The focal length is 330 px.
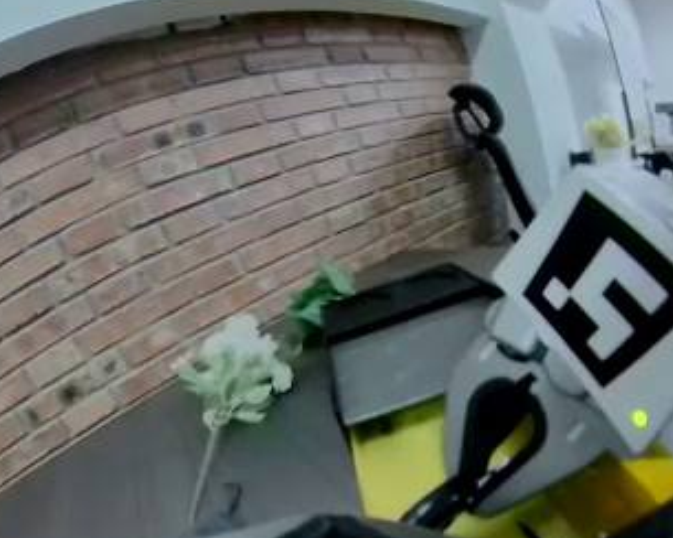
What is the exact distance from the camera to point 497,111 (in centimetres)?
80.7

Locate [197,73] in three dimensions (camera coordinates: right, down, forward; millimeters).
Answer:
(-281, -427, 660)

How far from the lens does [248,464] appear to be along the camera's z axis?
0.31m

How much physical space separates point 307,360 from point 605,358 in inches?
17.73

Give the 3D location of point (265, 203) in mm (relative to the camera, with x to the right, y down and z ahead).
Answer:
(-154, -148, 748)

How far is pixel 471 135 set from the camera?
38.77 inches

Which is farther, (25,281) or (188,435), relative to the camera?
(25,281)

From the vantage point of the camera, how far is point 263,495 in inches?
10.29

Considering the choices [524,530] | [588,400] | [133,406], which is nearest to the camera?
[588,400]

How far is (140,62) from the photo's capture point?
59.1cm

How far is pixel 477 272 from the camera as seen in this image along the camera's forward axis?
0.61 meters

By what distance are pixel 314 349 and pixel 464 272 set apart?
26.5 cm

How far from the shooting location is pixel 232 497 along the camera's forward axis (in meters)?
0.26

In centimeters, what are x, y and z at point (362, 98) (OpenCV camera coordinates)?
(7.4, -46.7, 90.3)

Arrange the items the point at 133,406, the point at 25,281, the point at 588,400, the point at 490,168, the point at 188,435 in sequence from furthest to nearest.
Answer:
1. the point at 490,168
2. the point at 133,406
3. the point at 25,281
4. the point at 188,435
5. the point at 588,400

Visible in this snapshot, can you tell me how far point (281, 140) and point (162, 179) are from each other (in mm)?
283

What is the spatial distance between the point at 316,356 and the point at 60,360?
0.49 metres

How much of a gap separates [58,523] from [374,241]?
0.90 meters

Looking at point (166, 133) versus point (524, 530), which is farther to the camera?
point (166, 133)

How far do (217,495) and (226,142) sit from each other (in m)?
0.67

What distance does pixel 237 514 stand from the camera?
24.3 centimetres

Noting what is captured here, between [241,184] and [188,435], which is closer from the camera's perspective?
[188,435]

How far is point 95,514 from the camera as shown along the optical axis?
27.7 centimetres
